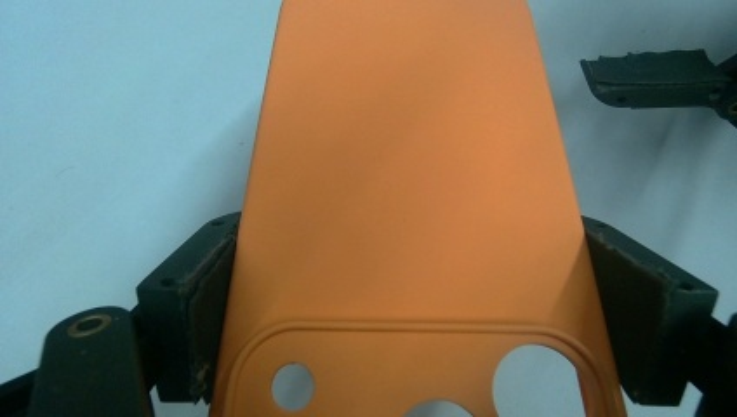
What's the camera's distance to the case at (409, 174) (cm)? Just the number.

7.9

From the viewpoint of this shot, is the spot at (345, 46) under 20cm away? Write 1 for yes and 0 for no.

1

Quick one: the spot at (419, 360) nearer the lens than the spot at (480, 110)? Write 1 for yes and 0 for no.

1

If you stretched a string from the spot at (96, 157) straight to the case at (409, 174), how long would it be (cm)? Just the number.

16.0

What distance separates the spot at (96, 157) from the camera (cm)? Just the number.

16.9

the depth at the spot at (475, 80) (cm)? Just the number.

9.0

